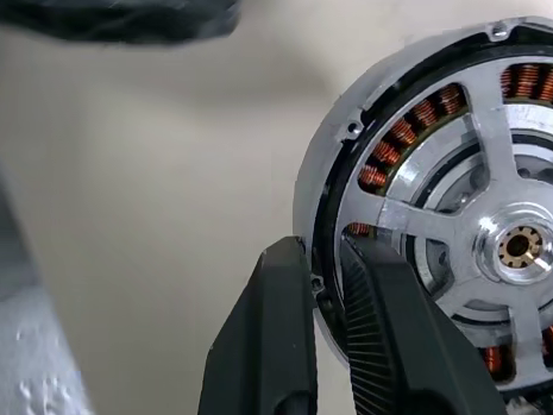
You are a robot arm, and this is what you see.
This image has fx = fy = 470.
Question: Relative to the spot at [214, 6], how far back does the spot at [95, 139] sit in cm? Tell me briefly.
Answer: by 5.0 cm

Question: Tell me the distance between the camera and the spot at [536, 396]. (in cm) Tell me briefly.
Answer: 9.8 cm or so.

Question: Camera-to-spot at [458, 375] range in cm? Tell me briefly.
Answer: Roughly 6.1 cm from the viewpoint.

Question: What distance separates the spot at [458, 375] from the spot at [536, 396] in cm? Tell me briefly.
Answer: Approximately 5.1 cm.

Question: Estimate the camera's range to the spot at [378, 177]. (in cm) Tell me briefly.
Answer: About 9.5 cm from the camera.

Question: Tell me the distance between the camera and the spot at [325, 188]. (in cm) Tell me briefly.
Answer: Depth: 9.5 cm.

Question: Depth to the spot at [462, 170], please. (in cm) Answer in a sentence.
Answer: I'd estimate 9.5 cm.

